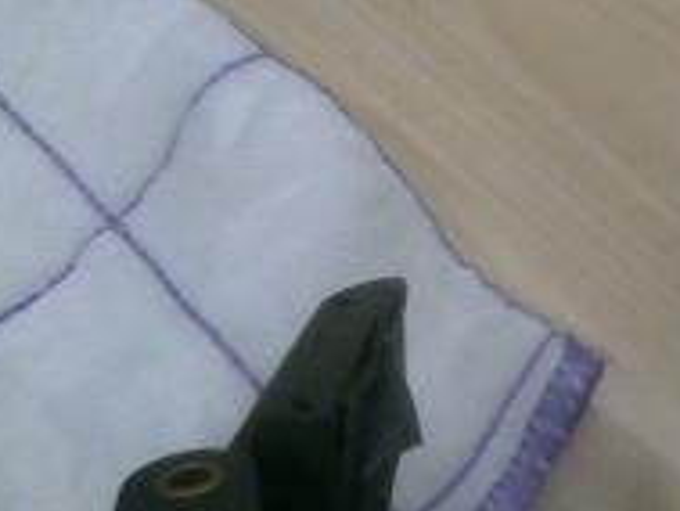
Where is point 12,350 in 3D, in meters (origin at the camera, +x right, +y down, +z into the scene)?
(-0.059, 0.018, 0.160)

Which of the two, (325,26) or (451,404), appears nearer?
(451,404)

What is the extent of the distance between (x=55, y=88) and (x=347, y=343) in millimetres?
127

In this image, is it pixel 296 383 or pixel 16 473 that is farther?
pixel 16 473

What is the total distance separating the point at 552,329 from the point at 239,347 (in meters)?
0.058

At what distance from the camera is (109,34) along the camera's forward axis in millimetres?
193

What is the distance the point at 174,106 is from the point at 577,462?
0.372ft

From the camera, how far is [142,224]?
0.552ft

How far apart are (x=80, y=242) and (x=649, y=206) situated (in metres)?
0.114

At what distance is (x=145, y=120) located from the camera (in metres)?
0.180

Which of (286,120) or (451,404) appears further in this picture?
(286,120)

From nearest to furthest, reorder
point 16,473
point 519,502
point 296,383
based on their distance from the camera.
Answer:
point 296,383, point 519,502, point 16,473

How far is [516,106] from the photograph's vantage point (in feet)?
0.550

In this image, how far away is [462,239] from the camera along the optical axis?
0.155m

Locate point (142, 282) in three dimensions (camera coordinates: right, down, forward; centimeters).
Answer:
(-3.7, 0.5, 16.2)

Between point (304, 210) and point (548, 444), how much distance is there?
65 millimetres

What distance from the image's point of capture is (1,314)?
0.537 feet

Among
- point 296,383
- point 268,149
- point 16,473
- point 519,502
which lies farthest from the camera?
point 268,149

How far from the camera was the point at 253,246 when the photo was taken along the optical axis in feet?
0.521

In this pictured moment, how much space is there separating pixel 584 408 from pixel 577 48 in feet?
0.277

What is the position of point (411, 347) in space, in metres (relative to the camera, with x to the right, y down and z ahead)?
(0.012, 0.016, 0.132)

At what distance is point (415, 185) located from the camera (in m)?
0.162

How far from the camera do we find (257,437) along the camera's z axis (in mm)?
71
